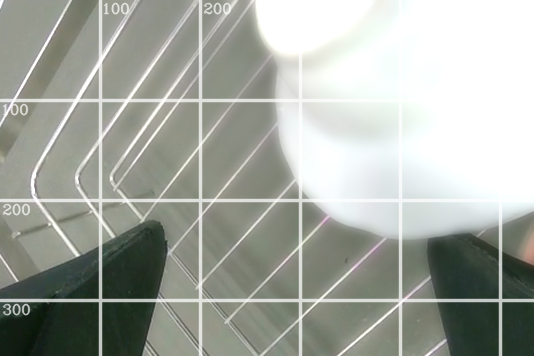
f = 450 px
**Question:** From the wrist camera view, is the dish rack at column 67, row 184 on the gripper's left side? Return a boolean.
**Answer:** true

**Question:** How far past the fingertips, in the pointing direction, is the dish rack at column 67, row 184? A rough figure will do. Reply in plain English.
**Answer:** 14 centimeters in the pointing direction.

